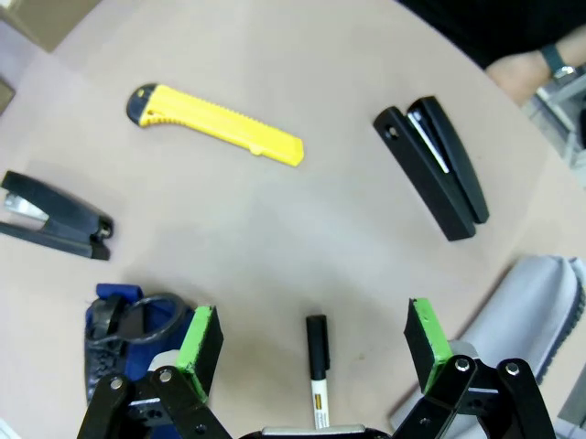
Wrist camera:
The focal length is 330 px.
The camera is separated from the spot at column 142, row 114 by 0.18 metres.
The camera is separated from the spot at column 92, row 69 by 0.19 metres.
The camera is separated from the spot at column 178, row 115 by 0.19 metres.
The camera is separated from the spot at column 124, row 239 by 0.19 metres.
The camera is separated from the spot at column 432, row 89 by 0.23 metres.
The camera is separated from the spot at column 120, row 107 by 0.19 metres.
